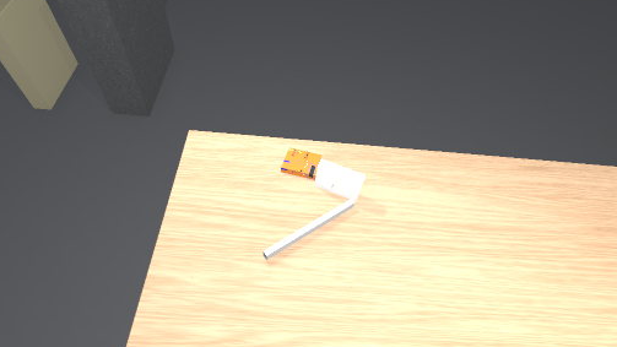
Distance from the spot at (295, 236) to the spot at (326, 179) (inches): 6.5 in
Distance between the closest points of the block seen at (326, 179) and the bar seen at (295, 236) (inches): 0.4 in
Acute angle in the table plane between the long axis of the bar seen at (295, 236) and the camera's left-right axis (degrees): 36 degrees
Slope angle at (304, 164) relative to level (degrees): 13 degrees
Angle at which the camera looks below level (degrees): 54 degrees
